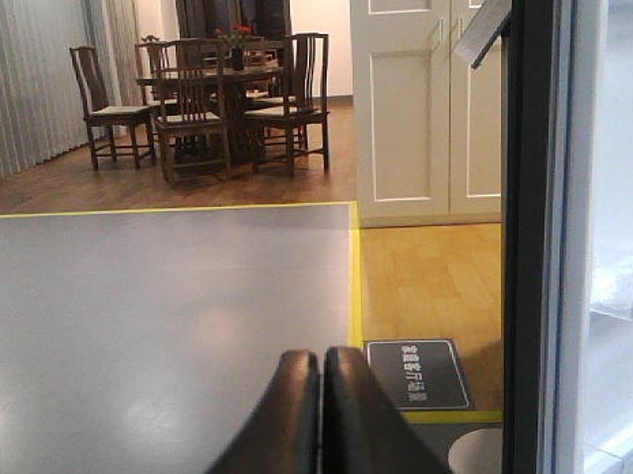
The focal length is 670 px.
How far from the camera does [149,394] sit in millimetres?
2041

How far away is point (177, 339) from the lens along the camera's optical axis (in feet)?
7.870

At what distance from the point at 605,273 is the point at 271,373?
4.808ft

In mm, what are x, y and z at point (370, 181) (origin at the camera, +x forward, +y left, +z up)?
(3633, -295, 300)

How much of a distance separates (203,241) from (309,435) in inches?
136.71

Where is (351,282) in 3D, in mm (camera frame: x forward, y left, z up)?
(2825, -149, -191)

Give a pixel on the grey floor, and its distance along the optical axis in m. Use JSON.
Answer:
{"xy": [104, 342], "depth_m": 2.413}

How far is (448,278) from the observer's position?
2807mm

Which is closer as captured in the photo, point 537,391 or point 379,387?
point 379,387

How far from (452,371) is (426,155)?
1.737 meters

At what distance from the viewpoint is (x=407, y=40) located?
3.382 metres

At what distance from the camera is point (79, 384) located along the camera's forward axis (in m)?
2.127

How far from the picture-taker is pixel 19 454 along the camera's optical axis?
1787mm

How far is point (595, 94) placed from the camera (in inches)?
28.72

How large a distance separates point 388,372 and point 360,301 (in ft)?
1.902

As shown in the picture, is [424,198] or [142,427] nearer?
[142,427]

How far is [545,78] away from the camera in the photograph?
2.449 ft
